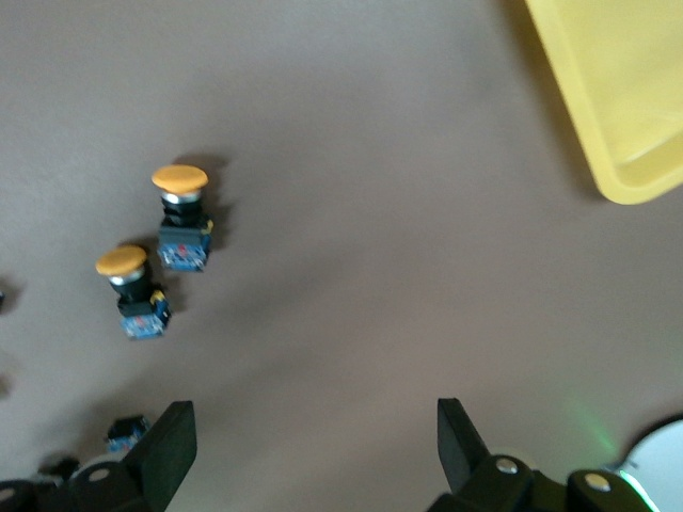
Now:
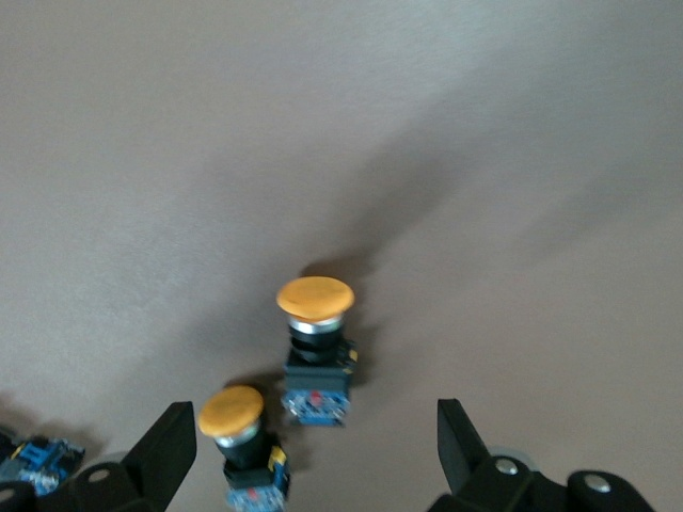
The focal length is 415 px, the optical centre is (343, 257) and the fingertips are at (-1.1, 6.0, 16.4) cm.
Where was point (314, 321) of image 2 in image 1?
[178, 193]
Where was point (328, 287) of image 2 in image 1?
[190, 171]
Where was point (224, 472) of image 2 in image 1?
[118, 305]
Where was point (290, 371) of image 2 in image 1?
[162, 230]
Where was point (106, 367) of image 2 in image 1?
[17, 227]
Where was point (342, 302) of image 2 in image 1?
[198, 181]
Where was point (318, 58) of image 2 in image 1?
out of view
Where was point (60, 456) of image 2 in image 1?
out of view
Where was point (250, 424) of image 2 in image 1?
[135, 268]
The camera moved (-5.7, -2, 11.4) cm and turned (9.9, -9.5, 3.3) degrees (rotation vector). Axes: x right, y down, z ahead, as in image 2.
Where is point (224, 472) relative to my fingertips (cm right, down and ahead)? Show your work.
Match in image 1: (118, 305)
Lens distortion: small
With the camera's turn undone = (118, 305) rotated by (-9.9, 9.5, -3.3) degrees = (199, 384)
Disparity in y = 384 − 472 = -88 px
Pixels from centre = 384 − 257 = 127 px
Depth = (focal length × move down − pixels from centre × move ahead) ÷ disparity = (415 × (-2) − 127 × 11.4) ÷ (-88) = (-830 − 1447.8) ÷ (-88) = -2277.8 ÷ (-88) = 25.9 cm
Right of the camera ≈ -7.5 cm
Down from the camera ≈ 13.6 cm
Offset = (right, down, depth) − fingertips = (-7.5, 13.6, 25.9) − (-1.1, 6.0, 16.4) = (-6.4, 7.6, 9.5) cm
Would closing now pinch that exact spot? no
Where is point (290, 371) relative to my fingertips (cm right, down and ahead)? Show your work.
Match in image 1: (162, 230)
Lens distortion: small
With the camera's turn undone = (162, 230) rotated by (-9.9, 9.5, -3.3) degrees = (239, 310)
Disparity in y = 310 − 371 = -61 px
Pixels from centre = 310 − 257 = 53 px
Depth = (focal length × move down − pixels from centre × move ahead) ÷ disparity = (415 × (-2) − 53 × 11.4) ÷ (-61) = (-830 − 604.2) ÷ (-61) = -1434.2 ÷ (-61) = 23.5 cm
Right of the camera = (x − centre x) × depth ÷ focal length = (290 − 343) × 23.5 ÷ 415 = -3.0 cm
Down from the camera = (y − centre y) × depth ÷ focal length = (371 − 257) × 23.5 ÷ 415 = 6.5 cm
Offset = (right, down, depth) − fingertips = (-3.0, 6.5, 23.5) − (-1.1, 6.0, 16.4) = (-1.9, 0.5, 7.1) cm
Would closing now pinch that exact spot? no
